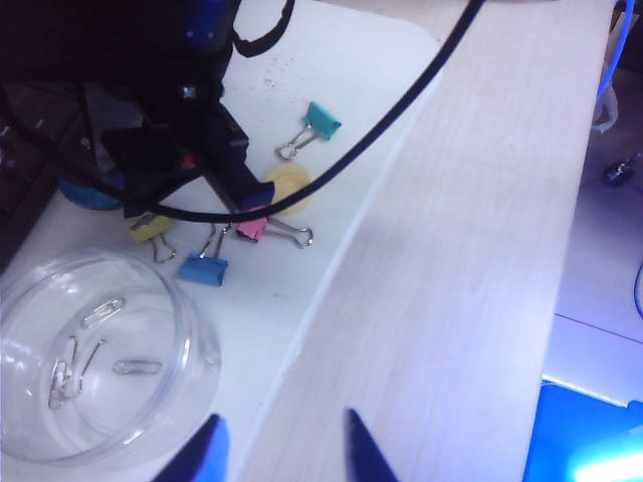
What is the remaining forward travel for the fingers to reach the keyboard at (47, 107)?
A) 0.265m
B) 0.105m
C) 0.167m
A)
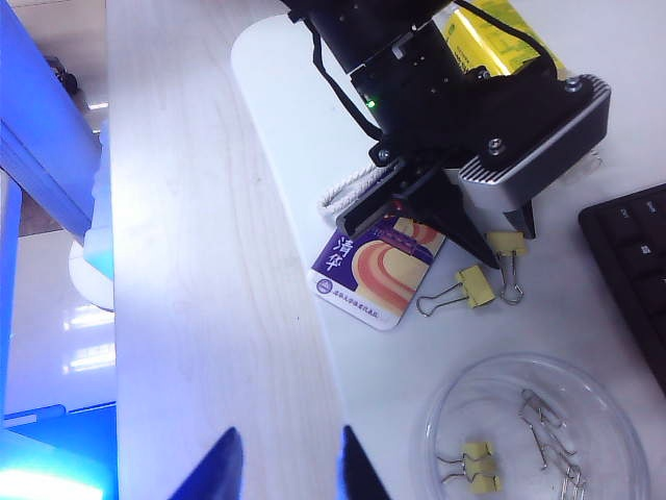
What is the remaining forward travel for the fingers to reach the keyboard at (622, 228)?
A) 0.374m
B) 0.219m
B)
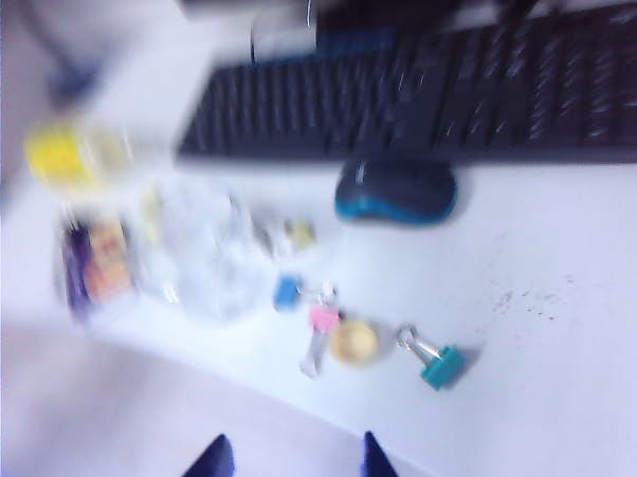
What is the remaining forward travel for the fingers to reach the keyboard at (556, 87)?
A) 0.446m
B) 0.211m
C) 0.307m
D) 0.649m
C)
